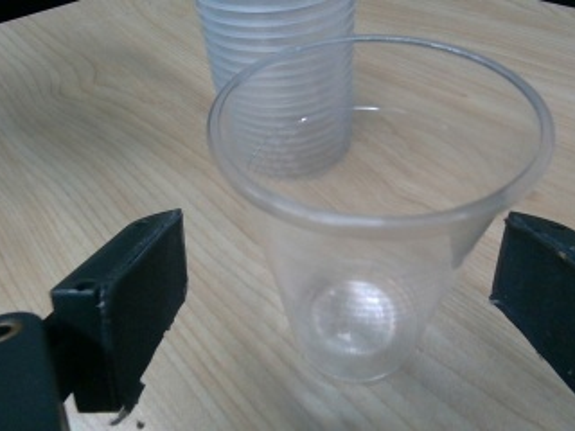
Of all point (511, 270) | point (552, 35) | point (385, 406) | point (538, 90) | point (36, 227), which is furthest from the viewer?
point (552, 35)

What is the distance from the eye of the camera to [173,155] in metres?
0.229

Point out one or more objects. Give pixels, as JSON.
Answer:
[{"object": "single clear cup", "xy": [371, 250]}]

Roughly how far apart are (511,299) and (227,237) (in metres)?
0.124

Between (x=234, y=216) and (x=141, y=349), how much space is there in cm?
12.0

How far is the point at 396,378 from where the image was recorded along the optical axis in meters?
0.134

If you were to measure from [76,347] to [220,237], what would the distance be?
0.120 m

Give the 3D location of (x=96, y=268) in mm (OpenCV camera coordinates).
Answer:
(-33, 9, 69)

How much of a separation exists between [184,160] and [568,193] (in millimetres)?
202

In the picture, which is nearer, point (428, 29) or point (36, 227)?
point (36, 227)

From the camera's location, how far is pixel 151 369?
14.3cm

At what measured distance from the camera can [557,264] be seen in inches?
2.90

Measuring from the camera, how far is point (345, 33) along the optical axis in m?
0.166

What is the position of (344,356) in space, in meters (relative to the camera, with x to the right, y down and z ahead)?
(0.018, 0.045, 0.123)

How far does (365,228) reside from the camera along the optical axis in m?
0.071

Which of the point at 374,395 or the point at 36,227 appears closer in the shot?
the point at 374,395

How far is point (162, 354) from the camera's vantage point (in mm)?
147

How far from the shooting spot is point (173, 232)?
0.089m
